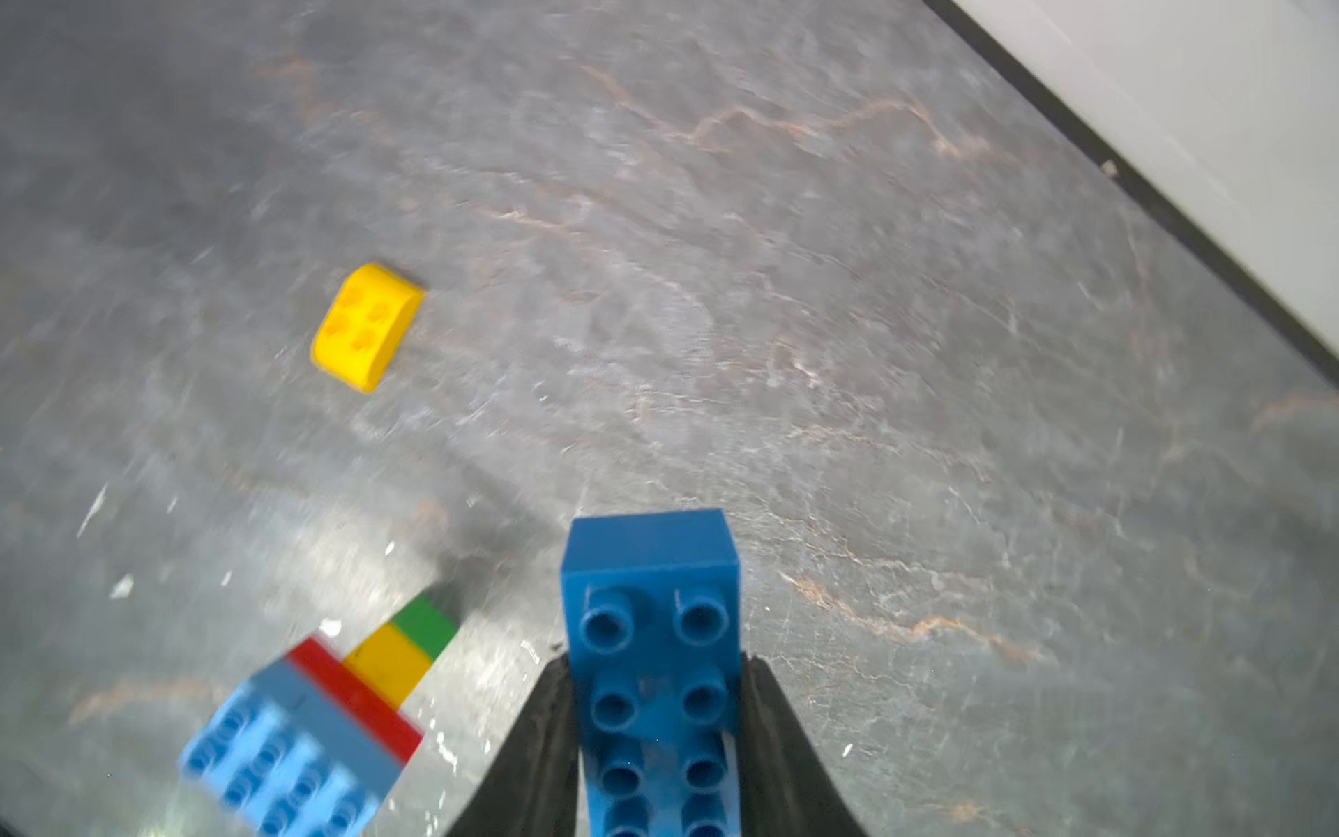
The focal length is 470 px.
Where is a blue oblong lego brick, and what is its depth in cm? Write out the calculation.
Position in the image: (351, 748)
Edges: (266, 668), (392, 785)
Size in pixels = √((392 - 266)² + (785 - 668)²) = 172 px
True size ≈ 6.2 cm
Distance from the camera = focal length · true size / size in pixels = 470 · 6.2 / 172 = 16.9 cm
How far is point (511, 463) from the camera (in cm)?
28.3
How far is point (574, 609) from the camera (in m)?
0.083
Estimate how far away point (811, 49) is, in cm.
29.7
